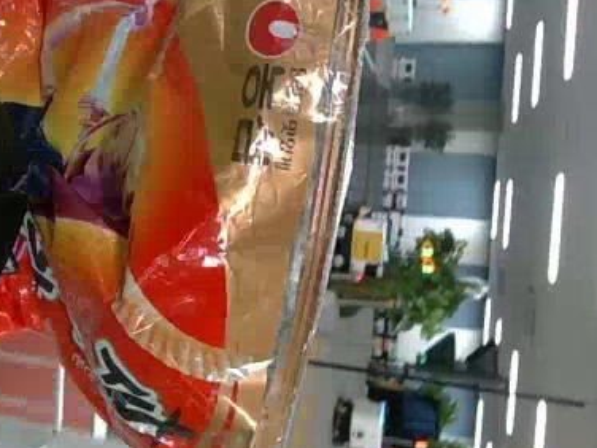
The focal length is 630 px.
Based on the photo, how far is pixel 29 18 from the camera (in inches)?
7.07

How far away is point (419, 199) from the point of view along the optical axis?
6866 mm

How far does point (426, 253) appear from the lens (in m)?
6.824

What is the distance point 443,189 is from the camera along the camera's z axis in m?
6.813

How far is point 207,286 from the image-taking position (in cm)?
12.0

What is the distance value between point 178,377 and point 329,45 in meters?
0.071

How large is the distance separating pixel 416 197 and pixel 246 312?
22.560 feet

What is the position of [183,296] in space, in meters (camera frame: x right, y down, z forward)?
(-0.022, 0.014, 0.121)

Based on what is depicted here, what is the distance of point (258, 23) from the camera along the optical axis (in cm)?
11.8

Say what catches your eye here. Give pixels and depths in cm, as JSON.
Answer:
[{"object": "orange bag", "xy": [199, 208], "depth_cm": 12.0}]

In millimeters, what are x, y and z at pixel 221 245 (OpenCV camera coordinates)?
(-15, 4, 120)

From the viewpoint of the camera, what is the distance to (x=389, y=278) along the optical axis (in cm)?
684.3

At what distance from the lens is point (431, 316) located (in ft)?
22.109
